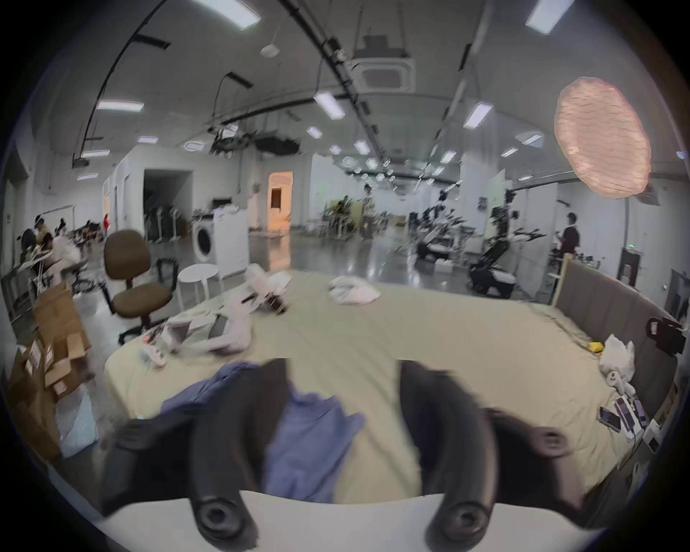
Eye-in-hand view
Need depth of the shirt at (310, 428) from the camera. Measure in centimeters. 31.7 centimeters
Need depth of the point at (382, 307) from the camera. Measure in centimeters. 87.5 centimeters
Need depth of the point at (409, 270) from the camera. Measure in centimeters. 340.6 centimeters
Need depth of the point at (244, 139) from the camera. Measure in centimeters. 562.3 centimeters
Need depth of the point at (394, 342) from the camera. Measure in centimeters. 63.3 centimeters
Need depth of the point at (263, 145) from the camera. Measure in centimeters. 565.9 centimeters
